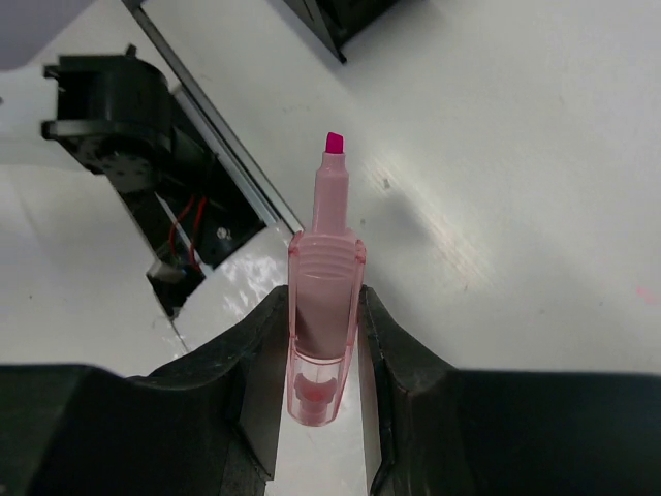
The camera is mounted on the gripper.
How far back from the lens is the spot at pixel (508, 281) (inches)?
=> 12.6 inches.
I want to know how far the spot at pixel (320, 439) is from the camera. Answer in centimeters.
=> 32.8 centimeters.
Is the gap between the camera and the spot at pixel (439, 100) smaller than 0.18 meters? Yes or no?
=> No.
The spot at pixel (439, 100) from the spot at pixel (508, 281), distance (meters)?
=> 0.172 meters.
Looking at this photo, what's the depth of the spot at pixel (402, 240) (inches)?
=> 13.7 inches.
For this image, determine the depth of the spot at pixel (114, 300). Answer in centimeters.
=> 41.5 centimeters.
